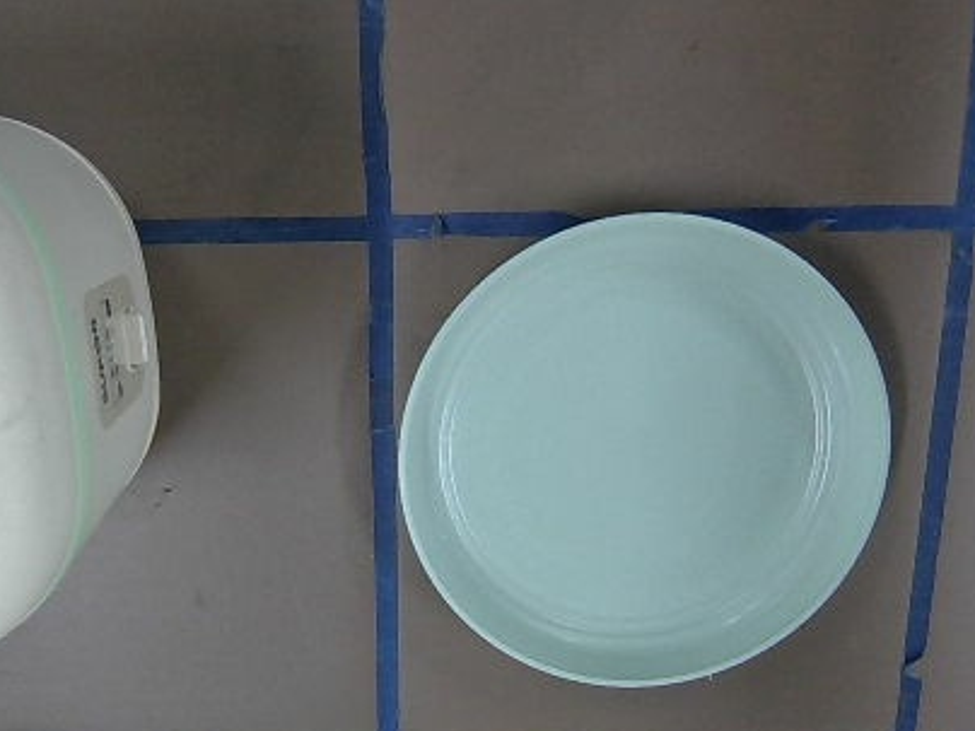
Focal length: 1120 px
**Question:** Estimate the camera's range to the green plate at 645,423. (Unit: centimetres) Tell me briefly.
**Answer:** The depth of the green plate at 645,423 is 47 centimetres.

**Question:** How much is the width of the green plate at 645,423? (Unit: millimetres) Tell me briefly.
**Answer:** The green plate at 645,423 is approximately 202 millimetres in width.

